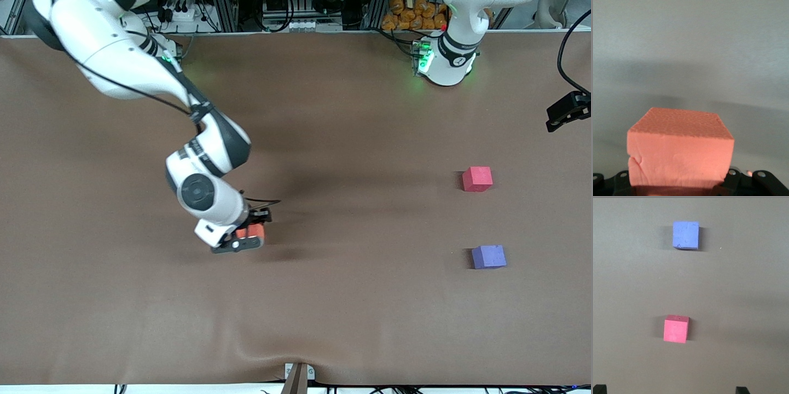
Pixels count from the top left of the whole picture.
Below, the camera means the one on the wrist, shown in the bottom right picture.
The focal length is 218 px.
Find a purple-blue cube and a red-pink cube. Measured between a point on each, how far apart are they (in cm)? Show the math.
Purple-blue cube: pixel (686, 235), depth ≈ 52.0 cm
Red-pink cube: pixel (675, 328), depth ≈ 57.2 cm
Difference in the image plane ≈ 22.7 cm
Depth difference = 57.2 - 52.0 = 5.2 cm
Straight-line distance = √(difference in the image plane² + depth difference²) = √(22.7² + 5.2²) = 23.3 cm
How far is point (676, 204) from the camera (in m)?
0.56
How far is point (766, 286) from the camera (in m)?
0.59
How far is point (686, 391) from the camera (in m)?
0.67
